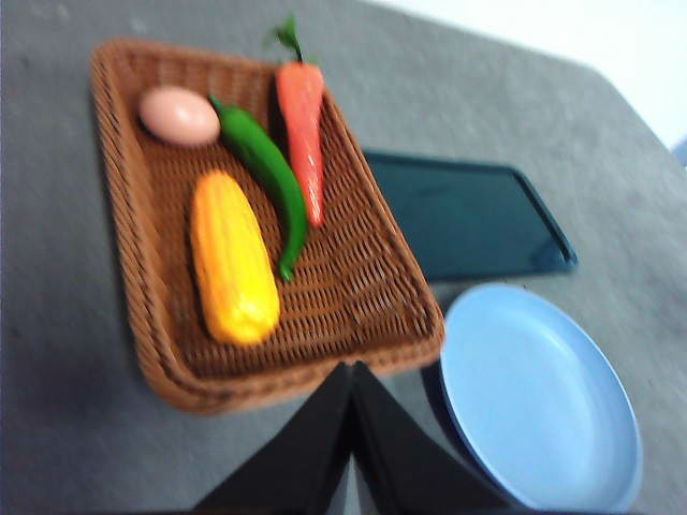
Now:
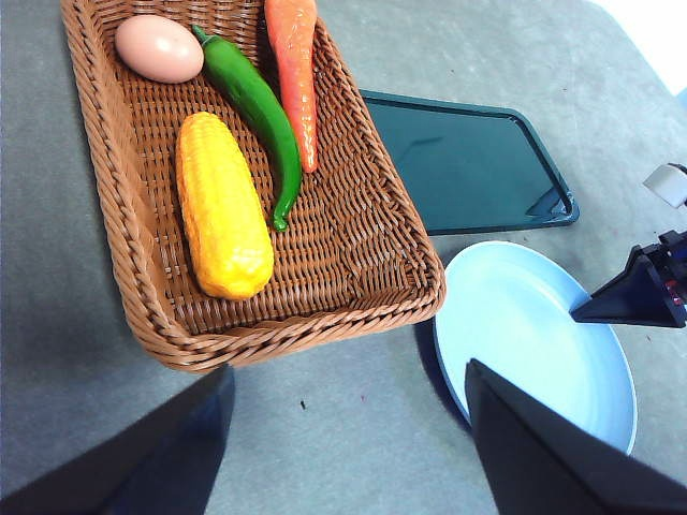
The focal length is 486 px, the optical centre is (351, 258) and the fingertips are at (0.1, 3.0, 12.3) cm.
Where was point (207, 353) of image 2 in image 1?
[213, 397]
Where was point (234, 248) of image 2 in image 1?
[243, 298]
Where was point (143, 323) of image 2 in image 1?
[154, 368]
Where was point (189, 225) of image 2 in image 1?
[201, 277]
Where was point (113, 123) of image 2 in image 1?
[134, 185]
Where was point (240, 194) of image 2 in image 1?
[250, 248]
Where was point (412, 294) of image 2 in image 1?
[412, 340]
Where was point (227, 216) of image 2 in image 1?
[236, 269]
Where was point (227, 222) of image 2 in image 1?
[236, 274]
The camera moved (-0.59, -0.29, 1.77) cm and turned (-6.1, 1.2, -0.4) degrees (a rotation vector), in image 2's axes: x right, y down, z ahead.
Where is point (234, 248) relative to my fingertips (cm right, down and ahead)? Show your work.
Same point in image 1: (243, 298)
Lens distortion: small
Corrected for the turn = (243, 298) rotated by (6.1, -1.2, 0.4) degrees = (233, 245)
Disparity in y = 245 - 248 = -3 px, too small to triangulate
Depth by eye: about 27.9 cm
Right of the camera = (x - centre x) * depth / focal length = (234 - 351) * 27.9 / 486 = -6.7 cm
Down from the camera = (y - centre y) * depth / focal length = (248 - 258) * 27.9 / 486 = -0.6 cm
From the fingertips = (right, down, depth) - fingertips = (-6.7, -0.6, 27.9) - (0.1, 3.0, 12.3) = (-6.8, -3.6, 15.6) cm
If I closed now, would that point be between the fingertips? no
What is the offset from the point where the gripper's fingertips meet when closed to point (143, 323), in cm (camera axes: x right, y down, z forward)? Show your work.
Same point in image 1: (154, 368)
Lens distortion: small
Corrected for the turn = (154, 368) rotated by (6.1, -1.2, 0.4) degrees = (145, 314)
Disparity in y = 314 - 323 = -9 px, too small to triangulate
Depth by eye: about 23.1 cm
Right of the camera = (x - centre x) * depth / focal length = (143 - 351) * 23.1 / 486 = -9.9 cm
Down from the camera = (y - centre y) * depth / focal length = (323 - 258) * 23.1 / 486 = 3.1 cm
From the fingertips = (right, down, depth) - fingertips = (-9.9, 3.1, 23.1) - (0.1, 3.0, 12.3) = (-10.0, 0.1, 10.8) cm
If I closed now, would that point be between the fingertips? no
